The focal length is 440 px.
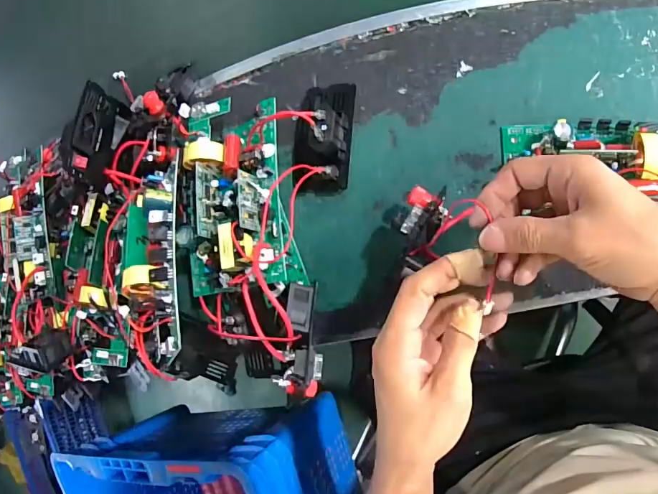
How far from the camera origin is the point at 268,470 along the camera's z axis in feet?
1.38

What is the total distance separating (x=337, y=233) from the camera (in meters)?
0.38

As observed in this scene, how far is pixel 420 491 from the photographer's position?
252 mm

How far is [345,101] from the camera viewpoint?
0.37m

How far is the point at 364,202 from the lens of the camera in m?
0.37

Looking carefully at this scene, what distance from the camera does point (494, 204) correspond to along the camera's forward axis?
24.8 centimetres

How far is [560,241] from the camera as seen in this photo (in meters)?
0.20

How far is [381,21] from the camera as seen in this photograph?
0.38 metres

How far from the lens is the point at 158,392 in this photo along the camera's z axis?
1.41 m
